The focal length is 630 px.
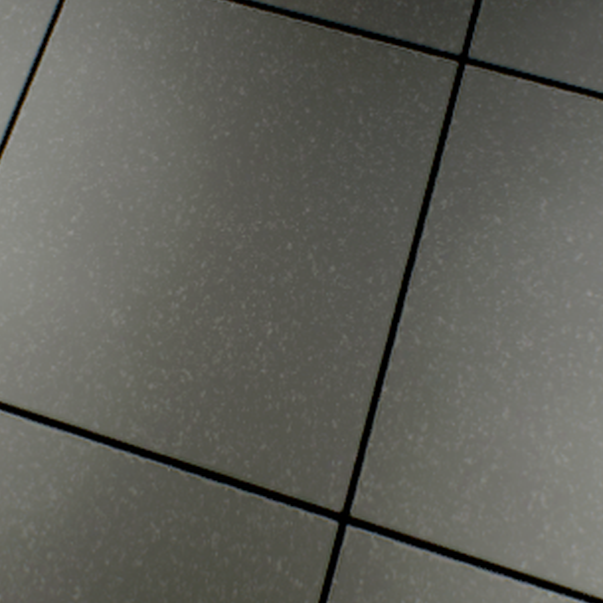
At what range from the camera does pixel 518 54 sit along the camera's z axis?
1399 millimetres

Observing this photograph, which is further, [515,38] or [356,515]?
[515,38]

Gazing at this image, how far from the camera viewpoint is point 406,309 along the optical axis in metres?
1.33

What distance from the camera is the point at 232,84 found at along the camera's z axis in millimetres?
1361

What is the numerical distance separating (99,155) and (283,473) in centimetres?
77

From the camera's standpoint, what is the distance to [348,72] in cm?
138

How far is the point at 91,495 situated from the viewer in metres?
1.27

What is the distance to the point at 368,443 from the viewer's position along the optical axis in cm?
130

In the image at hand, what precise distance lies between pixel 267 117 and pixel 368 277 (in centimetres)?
41

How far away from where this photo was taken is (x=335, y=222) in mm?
1342

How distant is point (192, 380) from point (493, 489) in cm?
62

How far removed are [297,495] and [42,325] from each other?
62 cm

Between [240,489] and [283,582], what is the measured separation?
0.61 ft

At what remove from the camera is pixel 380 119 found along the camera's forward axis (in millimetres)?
1369

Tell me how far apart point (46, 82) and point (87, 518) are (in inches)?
36.6

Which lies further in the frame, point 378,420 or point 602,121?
point 602,121

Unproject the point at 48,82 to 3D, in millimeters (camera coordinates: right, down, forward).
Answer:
(-571, -496, 1341)

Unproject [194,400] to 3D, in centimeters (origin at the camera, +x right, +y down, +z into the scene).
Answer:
(-22, 19, 129)

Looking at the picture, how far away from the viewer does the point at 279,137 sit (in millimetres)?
1354

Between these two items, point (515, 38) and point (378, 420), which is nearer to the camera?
point (378, 420)

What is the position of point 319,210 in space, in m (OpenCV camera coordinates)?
(0.04, -0.20, 1.34)
